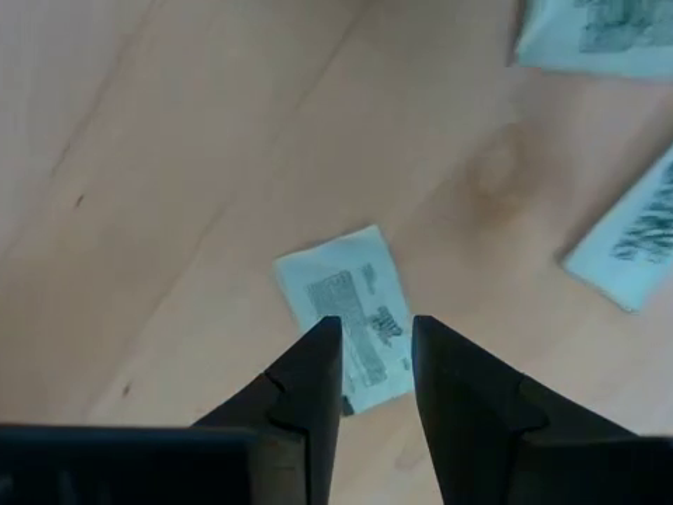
Does the spot at pixel x=522, y=27 appear closer to the camera than the spot at pixel x=519, y=365 in this picture? Answer: Yes
Estimate the camera's range to the spot at pixel x=370, y=138. Use inches. Answer: Approximately 5.0 inches
How far is the spot at pixel x=480, y=335 located from the spot at pixel x=28, y=382, in inches? Answer: Approximately 5.7 inches
So how far away from us is the spot at pixel x=641, y=310 in this picture, in inches? Answer: Approximately 5.9 inches
Please report the distance between the lens and the spot at pixel x=180, y=327. Use inches. Answer: Approximately 5.4 inches
Find the distance between the spot at pixel x=28, y=382 and the camera. Use inches. Answer: Approximately 5.5 inches
